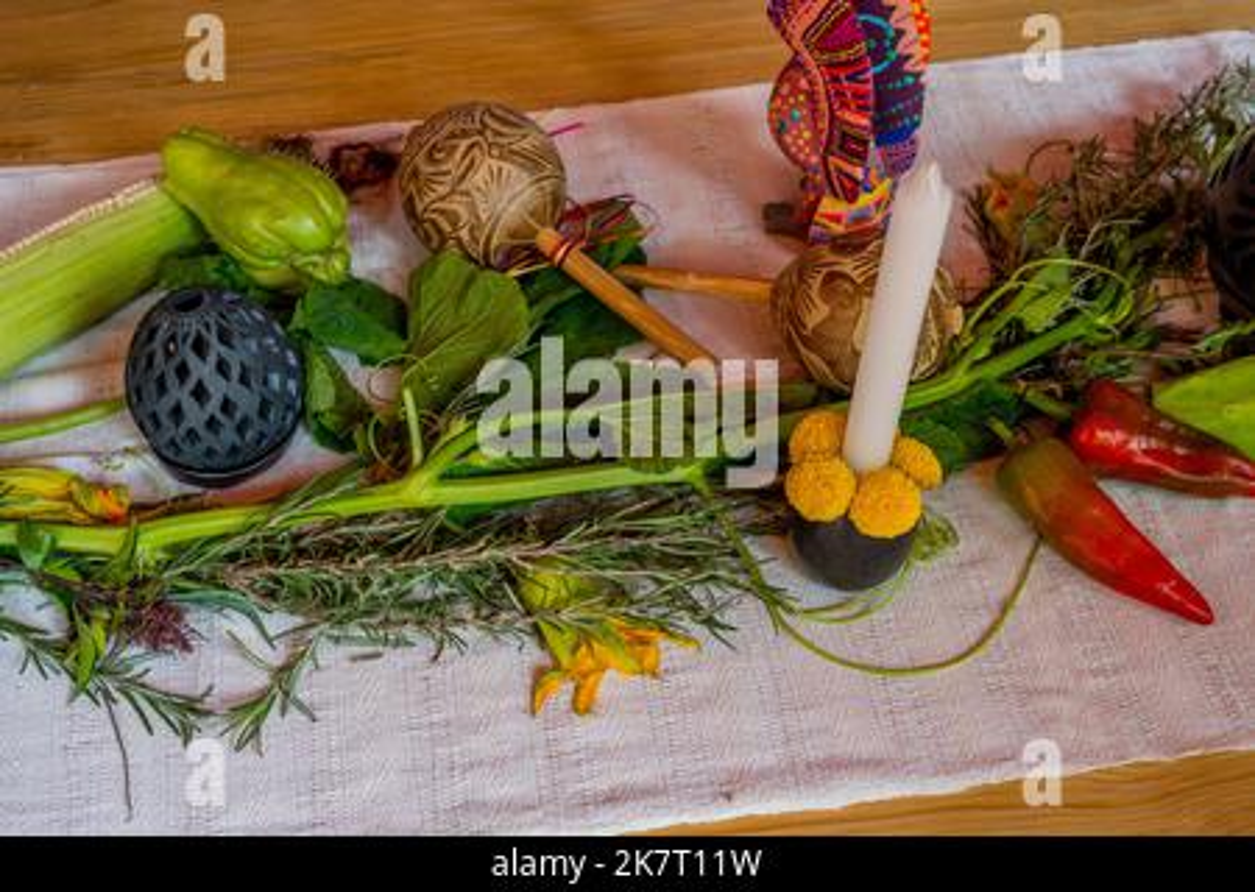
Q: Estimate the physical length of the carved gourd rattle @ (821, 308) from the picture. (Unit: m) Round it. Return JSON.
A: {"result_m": 0.17}
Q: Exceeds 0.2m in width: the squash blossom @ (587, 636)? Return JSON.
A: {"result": false}
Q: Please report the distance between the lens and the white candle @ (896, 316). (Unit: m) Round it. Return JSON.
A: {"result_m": 1.03}
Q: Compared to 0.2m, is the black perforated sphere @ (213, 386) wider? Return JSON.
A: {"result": false}
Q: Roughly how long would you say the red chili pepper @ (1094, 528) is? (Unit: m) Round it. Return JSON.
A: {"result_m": 0.13}
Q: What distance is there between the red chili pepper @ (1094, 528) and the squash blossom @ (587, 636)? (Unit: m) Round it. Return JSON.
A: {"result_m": 0.26}
